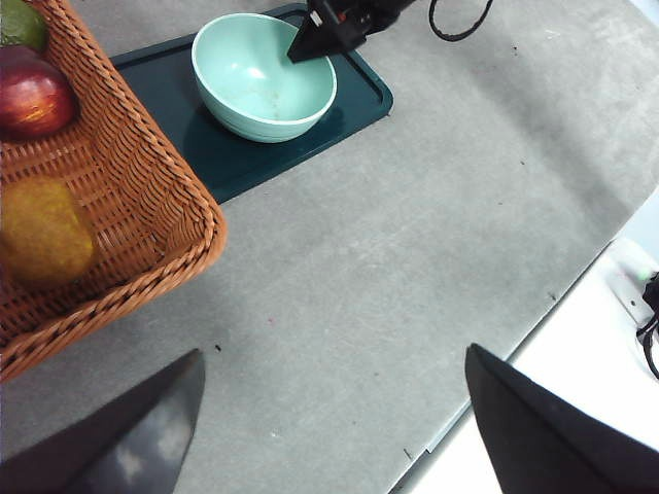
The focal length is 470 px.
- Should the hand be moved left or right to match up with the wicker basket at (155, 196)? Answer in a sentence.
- The wicker basket at (155, 196) lies to the gripper's left.
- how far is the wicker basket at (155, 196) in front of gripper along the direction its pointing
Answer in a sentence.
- Depth-wise, along the approach, the wicker basket at (155, 196) lies in front of the fingers by 8.6 inches.
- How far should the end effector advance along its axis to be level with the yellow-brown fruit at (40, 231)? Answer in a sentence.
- The axial distance from the jaws to the yellow-brown fruit at (40, 231) is 6.2 inches.
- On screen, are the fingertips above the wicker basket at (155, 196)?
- No.
